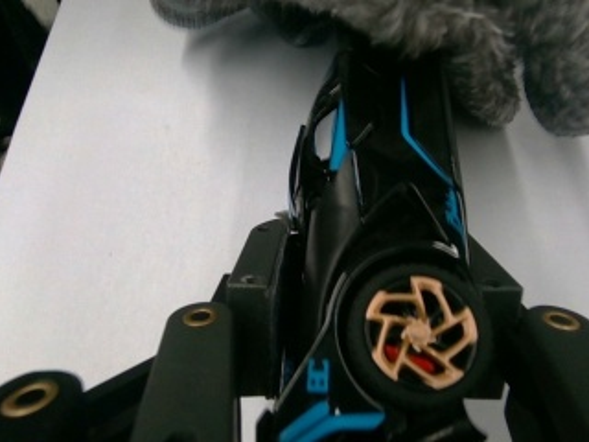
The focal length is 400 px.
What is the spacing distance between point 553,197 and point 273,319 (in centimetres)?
12.1

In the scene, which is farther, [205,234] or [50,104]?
[50,104]

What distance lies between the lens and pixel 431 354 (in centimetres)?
5.5

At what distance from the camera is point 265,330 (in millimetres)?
69

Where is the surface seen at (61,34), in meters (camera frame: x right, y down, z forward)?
(-0.117, -0.095, 0.207)

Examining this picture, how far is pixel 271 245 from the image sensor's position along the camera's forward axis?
86mm

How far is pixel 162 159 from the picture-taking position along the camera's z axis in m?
0.163

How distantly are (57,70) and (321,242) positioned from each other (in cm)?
18.1

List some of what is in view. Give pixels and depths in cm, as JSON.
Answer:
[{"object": "cloth", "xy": [440, 35], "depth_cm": 9.0}, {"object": "car", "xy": [387, 174], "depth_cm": 7.9}]

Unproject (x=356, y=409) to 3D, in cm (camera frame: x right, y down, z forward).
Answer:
(0.9, 2.7, 5.6)

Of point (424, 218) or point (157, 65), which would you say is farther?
point (157, 65)

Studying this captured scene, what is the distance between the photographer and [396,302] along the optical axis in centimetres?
6.0

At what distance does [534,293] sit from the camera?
0.123 m

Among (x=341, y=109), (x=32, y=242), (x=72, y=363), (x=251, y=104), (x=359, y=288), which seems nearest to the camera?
(x=359, y=288)

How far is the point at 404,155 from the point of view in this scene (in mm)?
81

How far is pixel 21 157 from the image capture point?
0.561ft

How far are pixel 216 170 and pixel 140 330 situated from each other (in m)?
0.064
